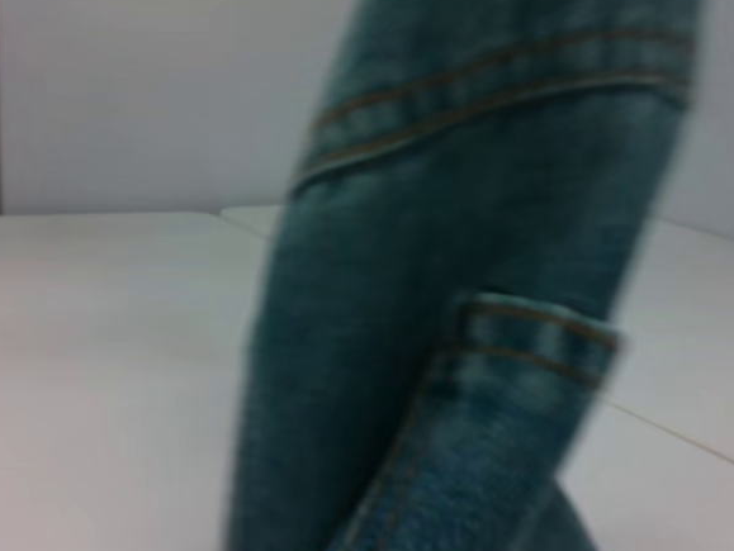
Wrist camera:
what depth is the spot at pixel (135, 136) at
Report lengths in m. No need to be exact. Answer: That's 0.74 m.
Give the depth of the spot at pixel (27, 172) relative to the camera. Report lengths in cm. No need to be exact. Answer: The depth is 69 cm.
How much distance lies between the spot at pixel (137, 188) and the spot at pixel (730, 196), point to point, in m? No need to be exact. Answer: Around 0.72 m.
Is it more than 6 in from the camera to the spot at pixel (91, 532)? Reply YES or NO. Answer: YES.
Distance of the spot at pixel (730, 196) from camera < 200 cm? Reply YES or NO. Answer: YES.
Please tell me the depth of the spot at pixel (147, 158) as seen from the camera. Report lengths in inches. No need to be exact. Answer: Its depth is about 30 in.
